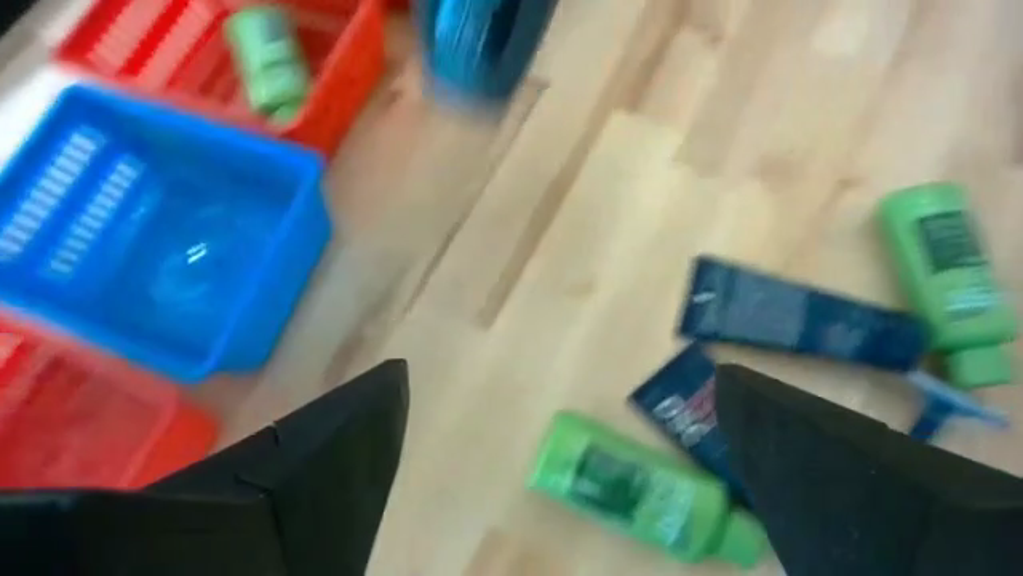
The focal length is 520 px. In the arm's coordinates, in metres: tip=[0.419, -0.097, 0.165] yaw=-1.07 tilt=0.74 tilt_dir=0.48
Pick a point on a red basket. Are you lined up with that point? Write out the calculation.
Red basket: at (147, 45)
Going straight down, the gripper lands at: (532, 451)
Offset right in the picture ≈ -0.238 m
Offset up in the picture ≈ 0.240 m
Picture right, in the arm's axes = (cos(yaw), sin(yaw)) = (cos(-1.07), sin(-1.07)) = (0.480, -0.877)
Picture up, in the arm's axes = (-sin(yaw), cos(yaw)) = (0.877, 0.480)
Move = offset right × picture right + offset up × picture up = -0.238 × (0.480, -0.877) + 0.240 × (0.877, 0.480) = (0.096, 0.324) m
New position = tip + move = (0.419, -0.097) + (0.096, 0.324) = (0.515, 0.227) m
Distance to move = √(0.096² + 0.324²) = 0.338 m
Lined up (within 0.02 m)? 0.338 ≥ 0.02, so no
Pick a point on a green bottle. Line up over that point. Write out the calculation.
Green bottle: at (619, 480)
Going straight down, the gripper lands at: (532, 451)
Offset right in the picture ≈ 0.036 m
Offset up in the picture ≈ -0.014 m
Picture right, in the arm's axes = (cos(yaw), sin(yaw)) = (cos(-1.07), sin(-1.07)) = (0.480, -0.877)
Picture up, in the arm's axes = (-sin(yaw), cos(yaw)) = (0.877, 0.480)
Move = offset right × picture right + offset up × picture up = 0.036 × (0.480, -0.877) + (-0.014) × (0.877, 0.480) = (0.005, -0.038) m
New position = tip + move = (0.419, -0.097) + (0.005, -0.038) = (0.424, -0.135) m
Distance to move = √(0.005² + (-0.038)²) = 0.038 m
Lined up to begin with (within 0.02 m)? 0.038 ≥ 0.02, so no
